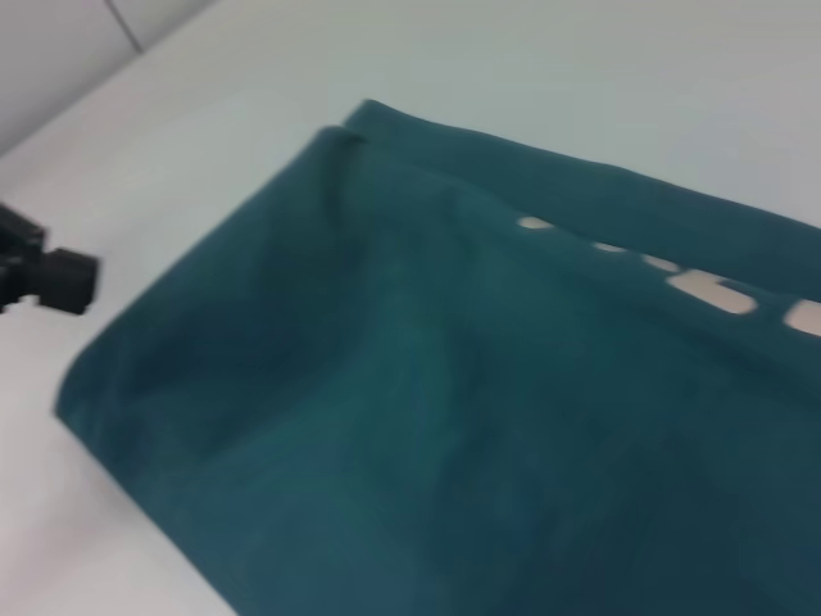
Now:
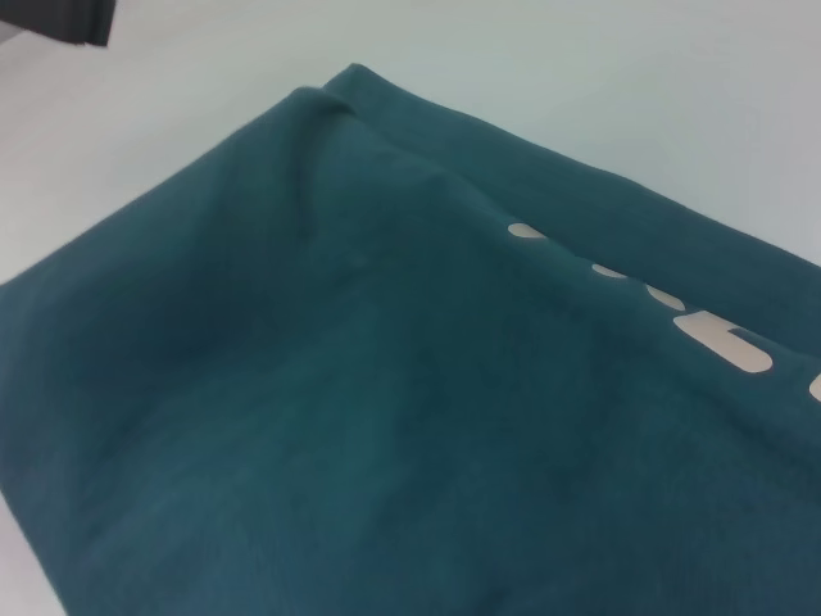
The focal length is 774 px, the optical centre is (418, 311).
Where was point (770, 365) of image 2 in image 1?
[752, 305]
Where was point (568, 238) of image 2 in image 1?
[571, 223]
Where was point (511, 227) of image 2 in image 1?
[520, 221]
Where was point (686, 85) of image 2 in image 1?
[659, 77]
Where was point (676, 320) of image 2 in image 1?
[671, 279]
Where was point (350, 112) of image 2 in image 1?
[368, 141]
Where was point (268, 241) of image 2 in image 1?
[314, 262]
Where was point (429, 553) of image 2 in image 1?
[487, 494]
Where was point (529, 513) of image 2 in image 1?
[565, 452]
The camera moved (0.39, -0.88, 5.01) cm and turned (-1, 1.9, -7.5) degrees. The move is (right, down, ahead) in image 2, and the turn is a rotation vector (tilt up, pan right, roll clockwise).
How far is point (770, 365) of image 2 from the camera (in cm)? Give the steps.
In image 1: (752, 305)
Lens distortion: small
With the camera's turn undone = (752, 305) rotated by (1, -1.9, 7.5) degrees = (721, 333)
Parallax in x = 721 - 770 = -49 px
Pixels from centre = 721 - 418 = 303 px
Depth = (focal length * move right - pixels from centre * move ahead) / parallax = (774 * 0.39 - 303 * 5.01) / (-49) = (301.86 - 1518.03) / (-49) = -1216.17 / (-49) = 24.8 cm
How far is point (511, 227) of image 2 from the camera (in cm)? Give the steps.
In image 1: (520, 221)
Lens distortion: small
With the camera's turn undone = (520, 221) rotated by (1, -1.9, 7.5) degrees = (506, 220)
Parallax in y = 220 - 227 = -7 px, too small to triangulate
Depth by eye: about 30.9 cm
